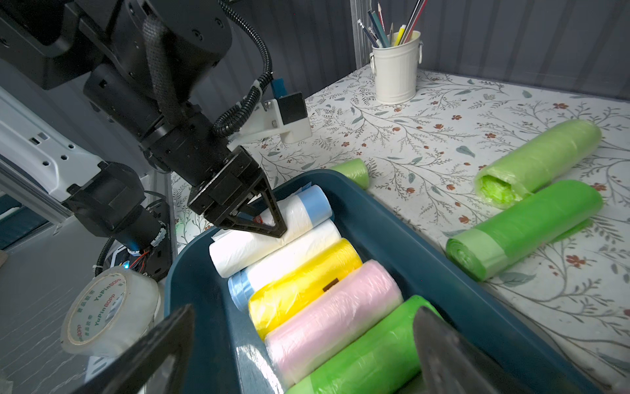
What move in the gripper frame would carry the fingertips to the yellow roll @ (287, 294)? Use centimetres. left 2.0, then down 10.0, then forward 9.7
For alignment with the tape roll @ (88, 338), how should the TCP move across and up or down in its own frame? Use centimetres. left 27.6, then down 19.1
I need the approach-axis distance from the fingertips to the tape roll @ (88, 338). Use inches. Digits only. 4.3
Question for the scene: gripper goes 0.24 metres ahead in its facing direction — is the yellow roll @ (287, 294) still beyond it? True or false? false
